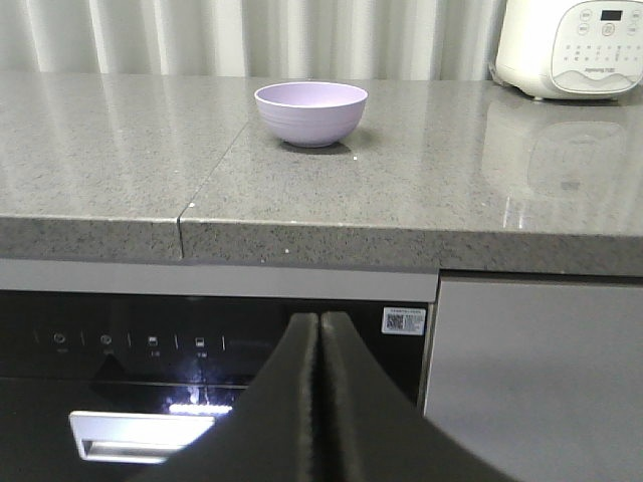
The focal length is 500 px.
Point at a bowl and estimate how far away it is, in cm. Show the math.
Position in the image: (308, 114)
Opposite edges: (260, 114), (361, 114)
Apparent size = 361 - 260 = 101 px
Real size ≈ 11.2 cm
Depth = focal length · real size / apparent size = 500 · 11.2 / 101 = 55.4 cm
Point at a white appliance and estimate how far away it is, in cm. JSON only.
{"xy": [564, 49], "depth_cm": 73.2}
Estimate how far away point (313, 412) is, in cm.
5.7
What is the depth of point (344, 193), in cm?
46.7
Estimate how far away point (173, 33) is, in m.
0.97
